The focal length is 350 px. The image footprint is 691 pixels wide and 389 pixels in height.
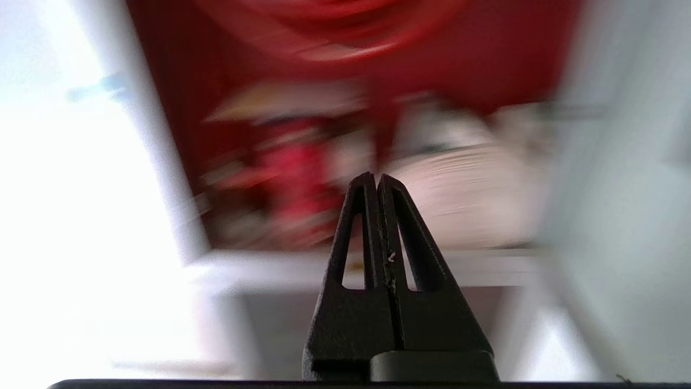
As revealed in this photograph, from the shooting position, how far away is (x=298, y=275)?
2.085 ft

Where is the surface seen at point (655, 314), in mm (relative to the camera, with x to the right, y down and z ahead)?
(335, 128, 379)

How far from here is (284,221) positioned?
643mm

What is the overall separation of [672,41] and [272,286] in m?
0.65

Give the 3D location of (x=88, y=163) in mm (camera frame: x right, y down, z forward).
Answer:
(-589, -76, 780)

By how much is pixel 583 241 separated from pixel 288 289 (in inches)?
19.26

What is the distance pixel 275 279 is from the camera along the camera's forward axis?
0.64 m

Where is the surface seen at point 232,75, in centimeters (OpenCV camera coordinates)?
(-20.3, -21.2, 60.9)

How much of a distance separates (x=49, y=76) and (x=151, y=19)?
1.168 feet

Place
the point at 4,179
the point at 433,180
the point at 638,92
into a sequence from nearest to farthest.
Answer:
1. the point at 638,92
2. the point at 433,180
3. the point at 4,179

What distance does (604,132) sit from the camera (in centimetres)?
44.6

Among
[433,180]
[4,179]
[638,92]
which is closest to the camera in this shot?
[638,92]

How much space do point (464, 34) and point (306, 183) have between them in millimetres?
344

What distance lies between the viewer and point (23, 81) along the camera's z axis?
2.233 ft

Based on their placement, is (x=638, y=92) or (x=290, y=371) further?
(x=290, y=371)

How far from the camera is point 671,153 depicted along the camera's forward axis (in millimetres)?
358

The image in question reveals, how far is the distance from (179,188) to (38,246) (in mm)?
665

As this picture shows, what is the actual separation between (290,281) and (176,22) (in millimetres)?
461

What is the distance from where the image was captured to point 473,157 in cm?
53.9

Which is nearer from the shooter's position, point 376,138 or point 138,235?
point 376,138

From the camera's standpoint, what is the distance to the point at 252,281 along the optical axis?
0.65 meters

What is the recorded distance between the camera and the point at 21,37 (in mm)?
635
